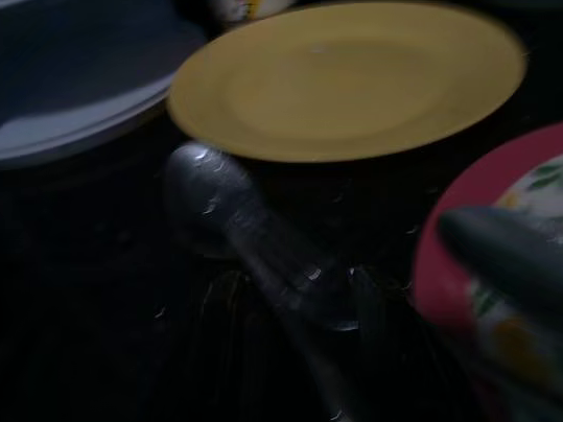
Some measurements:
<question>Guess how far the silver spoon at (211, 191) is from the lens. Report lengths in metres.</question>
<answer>0.168</answer>
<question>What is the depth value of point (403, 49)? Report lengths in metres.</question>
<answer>0.284</answer>
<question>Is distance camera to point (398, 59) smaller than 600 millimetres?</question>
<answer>Yep.</answer>
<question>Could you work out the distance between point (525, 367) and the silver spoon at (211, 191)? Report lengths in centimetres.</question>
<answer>12.1</answer>
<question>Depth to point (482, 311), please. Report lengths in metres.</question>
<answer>0.131</answer>
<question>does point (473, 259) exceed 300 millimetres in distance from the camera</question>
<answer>Nope.</answer>
